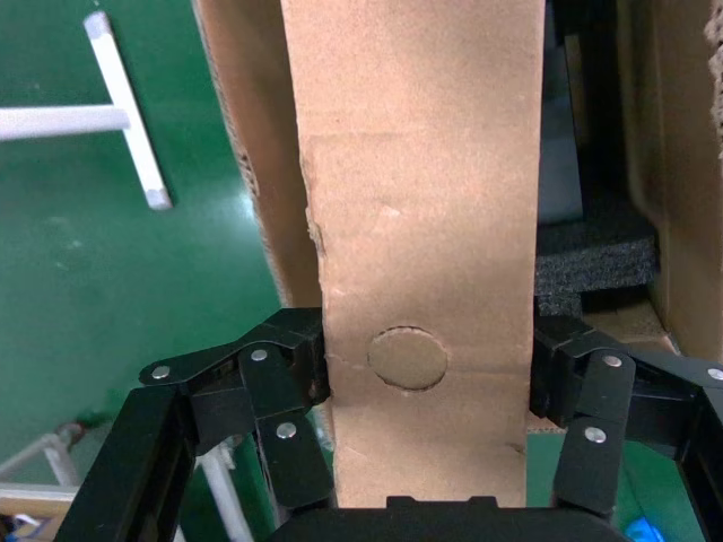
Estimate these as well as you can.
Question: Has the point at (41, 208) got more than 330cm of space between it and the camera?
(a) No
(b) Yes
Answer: a

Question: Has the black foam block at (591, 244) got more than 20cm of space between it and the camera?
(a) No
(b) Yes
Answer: b

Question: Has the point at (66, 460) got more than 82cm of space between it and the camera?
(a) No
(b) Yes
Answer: b

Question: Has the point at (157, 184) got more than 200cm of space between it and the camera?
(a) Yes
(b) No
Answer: b

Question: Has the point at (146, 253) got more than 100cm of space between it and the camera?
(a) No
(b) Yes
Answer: b

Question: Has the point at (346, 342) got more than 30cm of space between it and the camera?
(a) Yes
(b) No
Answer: b

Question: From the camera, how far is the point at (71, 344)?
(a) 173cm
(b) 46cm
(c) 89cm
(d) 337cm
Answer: a

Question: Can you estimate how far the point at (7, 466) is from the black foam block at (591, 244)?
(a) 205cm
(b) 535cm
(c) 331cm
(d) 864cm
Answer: a

